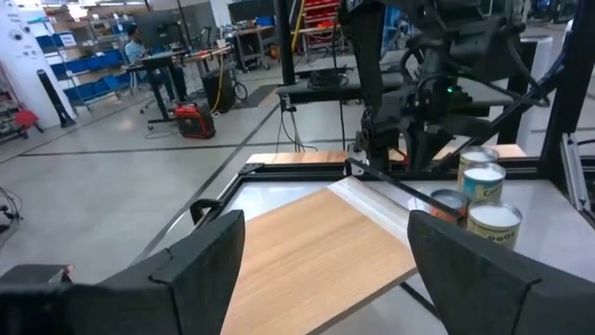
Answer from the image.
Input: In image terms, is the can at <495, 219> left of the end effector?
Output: No
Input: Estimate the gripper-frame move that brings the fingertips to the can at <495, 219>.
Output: 26.4 cm right, 15.3 cm down and 27.7 cm forward
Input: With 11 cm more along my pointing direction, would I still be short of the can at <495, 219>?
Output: Yes
